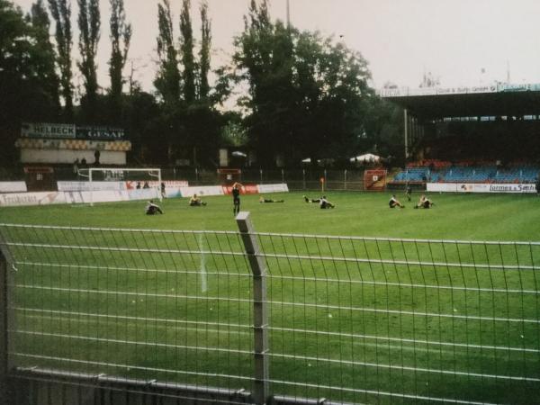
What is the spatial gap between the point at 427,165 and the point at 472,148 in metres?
6.96

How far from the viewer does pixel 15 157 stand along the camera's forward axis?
164 ft

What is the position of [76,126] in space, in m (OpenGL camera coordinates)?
(-17.00, 6.70, -53.16)

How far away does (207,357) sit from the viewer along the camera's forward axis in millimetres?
6219

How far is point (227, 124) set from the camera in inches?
2746

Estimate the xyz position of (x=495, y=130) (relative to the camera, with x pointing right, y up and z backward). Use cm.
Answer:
(2476, 796, -6631)

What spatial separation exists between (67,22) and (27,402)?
3745 centimetres

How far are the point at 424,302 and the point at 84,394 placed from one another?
553 cm

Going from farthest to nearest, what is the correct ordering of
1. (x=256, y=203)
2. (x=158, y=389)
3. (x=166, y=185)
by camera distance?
(x=166, y=185)
(x=256, y=203)
(x=158, y=389)

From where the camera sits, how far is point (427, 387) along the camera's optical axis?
570cm

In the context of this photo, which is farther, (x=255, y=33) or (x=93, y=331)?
(x=255, y=33)

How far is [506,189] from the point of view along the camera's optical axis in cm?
5216

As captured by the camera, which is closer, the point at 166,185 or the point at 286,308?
the point at 286,308

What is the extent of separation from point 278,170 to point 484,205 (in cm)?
3260

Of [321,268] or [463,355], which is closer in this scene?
[463,355]

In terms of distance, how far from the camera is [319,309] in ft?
29.1

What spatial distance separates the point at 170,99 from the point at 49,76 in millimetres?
15148

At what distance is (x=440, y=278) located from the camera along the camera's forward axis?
36.7 ft

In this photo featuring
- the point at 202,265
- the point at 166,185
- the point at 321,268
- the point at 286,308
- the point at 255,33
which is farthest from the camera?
the point at 255,33

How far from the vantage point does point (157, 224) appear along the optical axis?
76.8 ft

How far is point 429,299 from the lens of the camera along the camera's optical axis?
9.52 metres

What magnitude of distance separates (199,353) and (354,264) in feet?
20.9

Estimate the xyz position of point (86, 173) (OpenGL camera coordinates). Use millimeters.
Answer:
(-14106, 2253, -46500)
